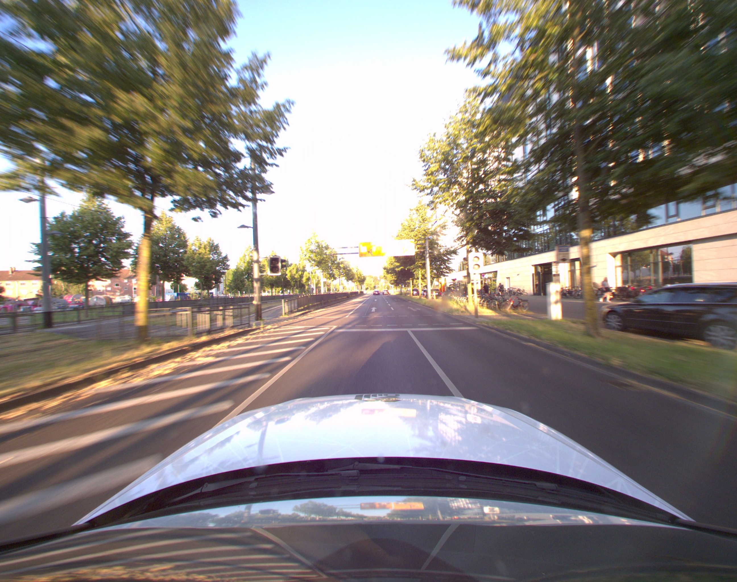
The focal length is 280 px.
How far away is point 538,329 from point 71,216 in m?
39.4

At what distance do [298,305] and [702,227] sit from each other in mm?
24750

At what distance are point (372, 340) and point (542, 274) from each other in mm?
30898

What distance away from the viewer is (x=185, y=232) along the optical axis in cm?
3776

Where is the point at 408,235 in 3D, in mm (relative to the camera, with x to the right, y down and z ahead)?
(5450, -8355, 43474)

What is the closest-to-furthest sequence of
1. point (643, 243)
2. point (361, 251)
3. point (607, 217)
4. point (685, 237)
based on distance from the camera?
point (607, 217) → point (685, 237) → point (643, 243) → point (361, 251)

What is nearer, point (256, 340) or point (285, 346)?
point (285, 346)

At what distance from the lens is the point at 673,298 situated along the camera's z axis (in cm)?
692

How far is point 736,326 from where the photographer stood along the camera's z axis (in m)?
5.56

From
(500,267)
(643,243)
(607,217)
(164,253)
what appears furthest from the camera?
(500,267)

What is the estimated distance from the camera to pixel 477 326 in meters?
10.7

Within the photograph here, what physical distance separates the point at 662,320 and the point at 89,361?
13.4 meters

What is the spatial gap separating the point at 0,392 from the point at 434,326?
10.5 metres

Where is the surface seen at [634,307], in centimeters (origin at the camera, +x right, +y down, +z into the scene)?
(734, 50, 777)

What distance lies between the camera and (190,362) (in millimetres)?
6054

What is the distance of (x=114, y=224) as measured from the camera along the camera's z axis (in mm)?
28045

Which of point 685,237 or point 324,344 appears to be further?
point 685,237

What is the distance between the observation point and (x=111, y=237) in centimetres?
2840

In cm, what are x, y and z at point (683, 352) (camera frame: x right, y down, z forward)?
(553, 111, 492)

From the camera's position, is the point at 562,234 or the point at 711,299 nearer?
the point at 711,299

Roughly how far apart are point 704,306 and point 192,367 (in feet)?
36.4

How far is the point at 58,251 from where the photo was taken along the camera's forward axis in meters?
25.1

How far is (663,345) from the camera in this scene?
554 centimetres
